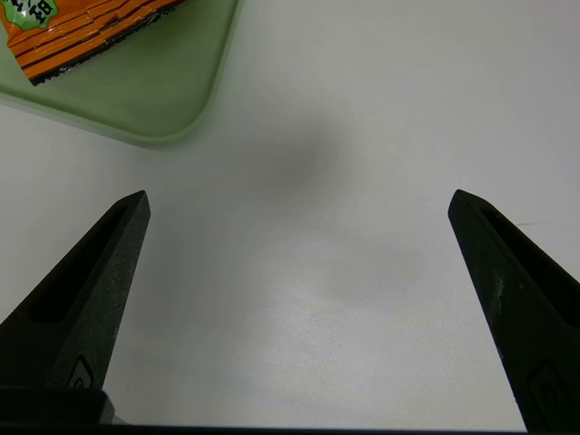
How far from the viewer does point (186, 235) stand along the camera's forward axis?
0.752 feet

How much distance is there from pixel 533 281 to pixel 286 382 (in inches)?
7.44

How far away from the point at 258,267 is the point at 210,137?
3.22 inches

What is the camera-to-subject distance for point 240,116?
0.228m

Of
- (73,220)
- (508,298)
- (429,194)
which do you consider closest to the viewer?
(508,298)

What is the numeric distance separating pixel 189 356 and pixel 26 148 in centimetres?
15.5

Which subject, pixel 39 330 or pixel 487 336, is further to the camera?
pixel 487 336

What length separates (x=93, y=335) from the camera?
0.077 meters

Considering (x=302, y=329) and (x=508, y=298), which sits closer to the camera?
(x=508, y=298)

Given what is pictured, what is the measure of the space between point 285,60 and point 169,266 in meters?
0.139

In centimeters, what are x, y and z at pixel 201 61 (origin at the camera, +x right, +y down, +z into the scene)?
(-5.1, -8.9, 22.2)

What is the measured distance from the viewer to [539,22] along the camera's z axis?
244 mm

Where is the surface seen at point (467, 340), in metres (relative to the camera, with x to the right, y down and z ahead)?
(0.111, 0.077, 0.252)

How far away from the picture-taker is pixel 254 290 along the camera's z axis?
23.5 centimetres

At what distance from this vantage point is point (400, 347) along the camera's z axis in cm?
24.7

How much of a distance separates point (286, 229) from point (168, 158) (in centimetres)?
8.1

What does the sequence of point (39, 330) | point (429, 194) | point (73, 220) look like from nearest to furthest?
point (39, 330), point (73, 220), point (429, 194)

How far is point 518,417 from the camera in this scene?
0.848 feet

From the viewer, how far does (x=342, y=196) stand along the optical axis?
9.35 inches

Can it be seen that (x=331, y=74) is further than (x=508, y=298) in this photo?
Yes

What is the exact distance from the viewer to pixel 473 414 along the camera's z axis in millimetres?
255

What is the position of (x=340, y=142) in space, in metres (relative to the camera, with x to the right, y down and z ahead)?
(0.030, -0.045, 0.236)

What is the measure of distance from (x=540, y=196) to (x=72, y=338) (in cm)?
26.8
